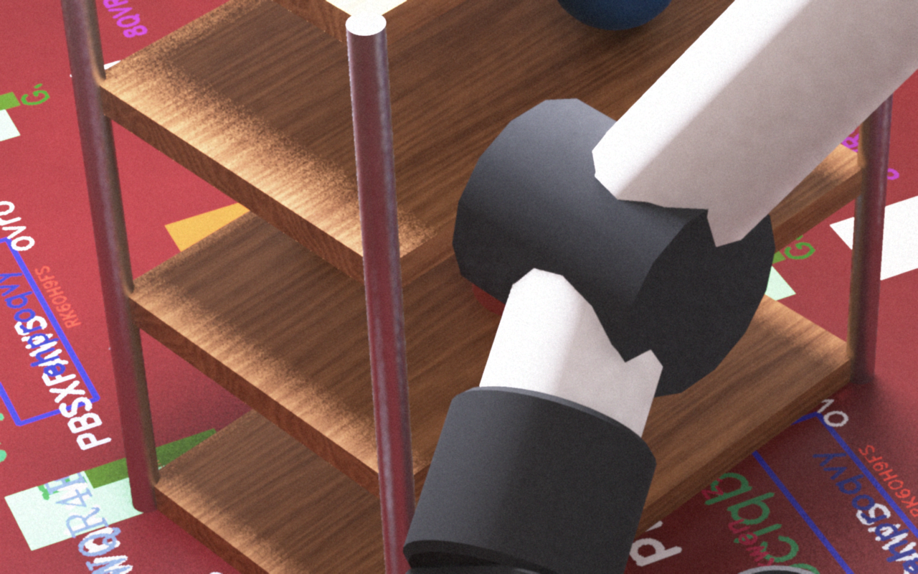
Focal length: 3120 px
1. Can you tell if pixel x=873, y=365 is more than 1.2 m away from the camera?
Yes
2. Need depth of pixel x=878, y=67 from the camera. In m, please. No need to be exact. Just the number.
1.0
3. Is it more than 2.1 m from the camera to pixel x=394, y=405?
No
